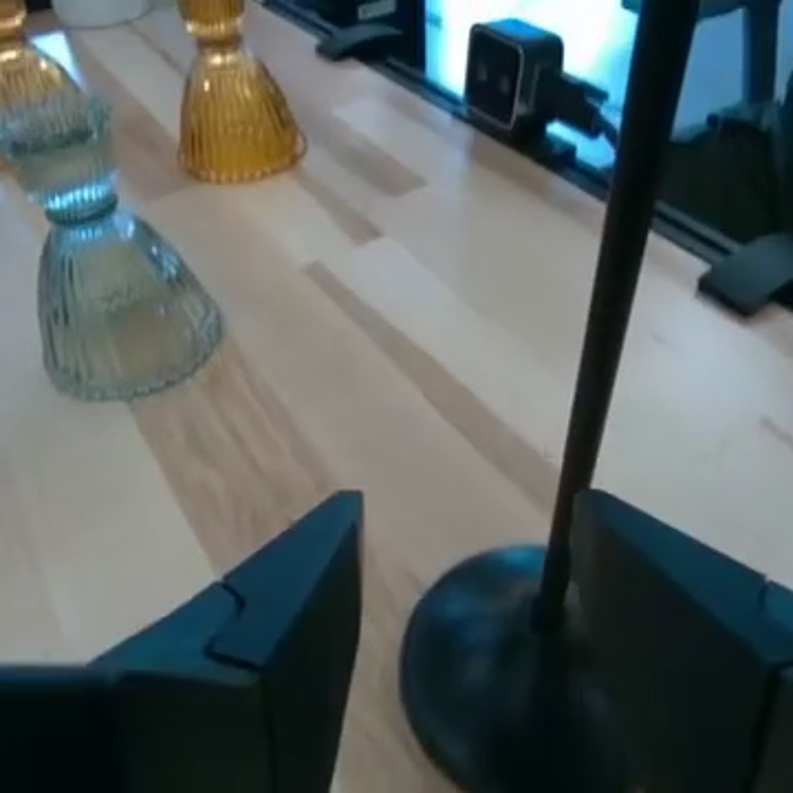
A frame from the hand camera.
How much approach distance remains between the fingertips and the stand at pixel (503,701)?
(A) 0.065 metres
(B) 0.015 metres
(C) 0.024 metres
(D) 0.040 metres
(D)
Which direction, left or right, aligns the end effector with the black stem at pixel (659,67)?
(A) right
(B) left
(A)
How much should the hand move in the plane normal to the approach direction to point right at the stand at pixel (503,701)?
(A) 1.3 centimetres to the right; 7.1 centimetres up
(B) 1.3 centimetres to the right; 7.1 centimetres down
(B)
